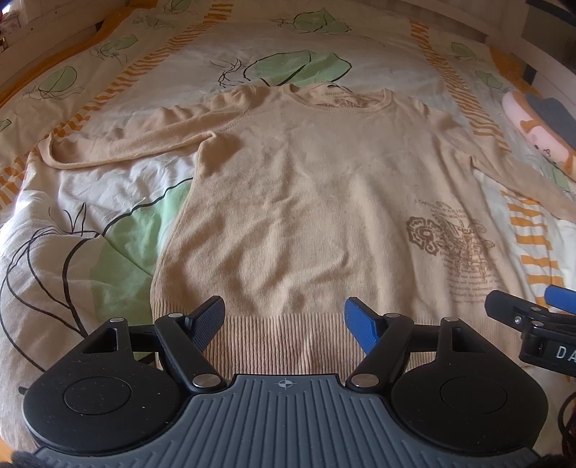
In terms of depth, which comes first from the camera: the beige knit sweater @ <306, 187> or pixel <403, 303>?

pixel <403, 303>

Distance of pixel <178, 22> from the lens?

0.75 m

In terms of distance to the camera, which is greater: pixel <127, 227> or pixel <243, 355>?

pixel <127, 227>

What's the depth to pixel <153, 141>?

0.34 m

Please give distance of pixel <403, 303> from pixel <153, 141>.

0.38 m

What's the range from the camera to pixel <144, 236>?

0.26 m

Find out if pixel <266, 126> is farther than 0.2 m from the camera
Write 1 for yes and 0 for no.

1

